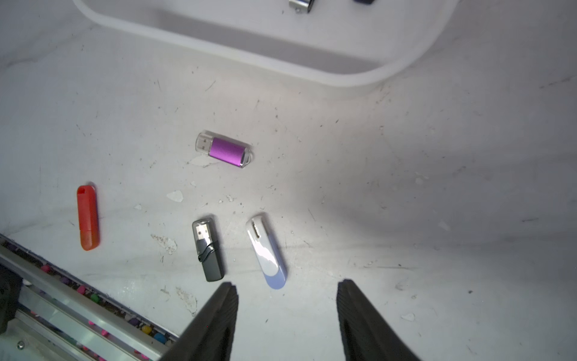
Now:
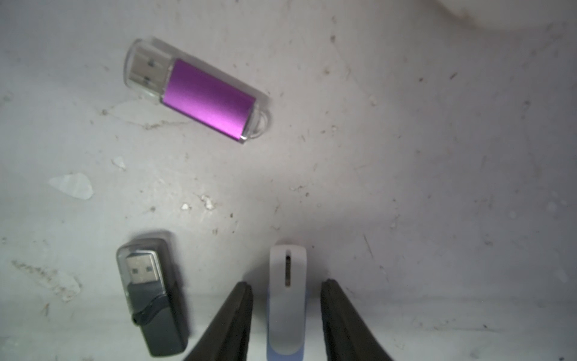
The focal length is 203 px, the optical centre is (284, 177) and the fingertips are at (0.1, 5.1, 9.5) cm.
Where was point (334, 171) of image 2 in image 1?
[287, 176]
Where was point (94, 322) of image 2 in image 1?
[182, 265]
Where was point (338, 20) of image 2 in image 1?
[278, 108]
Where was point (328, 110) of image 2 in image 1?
[279, 147]
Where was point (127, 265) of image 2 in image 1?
[196, 230]
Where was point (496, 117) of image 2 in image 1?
[366, 136]
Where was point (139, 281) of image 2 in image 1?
[201, 238]
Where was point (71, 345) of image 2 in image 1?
[171, 279]
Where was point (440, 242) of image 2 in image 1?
[353, 209]
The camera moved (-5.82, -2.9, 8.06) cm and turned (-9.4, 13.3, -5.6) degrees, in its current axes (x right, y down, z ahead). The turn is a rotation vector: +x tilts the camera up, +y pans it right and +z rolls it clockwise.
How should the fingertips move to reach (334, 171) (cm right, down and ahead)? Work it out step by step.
Same point in image 1: (287, 176)
Lens distortion: small
Without the rotation = (287, 176) rotated by (9.4, -13.3, 5.6) degrees = (241, 140)
Shift in x = 241 − 334 = -93 px
Pixels from centre = 241 − 284 = -43 px
Depth = (focal length × move right − pixels from centre × move ahead) / shift = (203 × (-5.82) − (-43) × 8.06) / (-93) = (-1181.46 − (-346.58)) / (-93) = -834.88 / (-93) = 9.0 cm
Right of the camera = (x − centre x) × depth / focal length = (334 − 284) × 9.0 / 203 = 2.2 cm
Down from the camera = (y − centre y) × depth / focal length = (171 − 177) × 9.0 / 203 = -0.3 cm
From the fingertips = (right, down, depth) − fingertips = (2.2, -0.3, 9.0) − (0.1, 5.1, 9.5) = (2.1, -5.4, -0.5) cm
Between the fingers? no
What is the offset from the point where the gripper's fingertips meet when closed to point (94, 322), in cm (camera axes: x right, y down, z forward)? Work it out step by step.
Same point in image 1: (182, 265)
Lens distortion: small
Without the rotation = (182, 265) rotated by (9.4, -13.3, 5.6) degrees = (114, 225)
Shift in y = 225 − 322 = -97 px
Pixels from centre = 225 − 177 = 48 px
Depth = (focal length × move down − pixels from centre × move ahead) / shift = (203 × (-2.9) − 48 × 8.06) / (-97) = (-588.7 − 386.88) / (-97) = -975.58 / (-97) = 10.1 cm
Right of the camera ≈ -9.5 cm
Down from the camera ≈ 6.8 cm
From the fingertips = (right, down, depth) − fingertips = (-9.5, 6.8, 10.1) − (0.1, 5.1, 9.5) = (-9.6, 1.7, 0.6) cm
Between the fingers? no
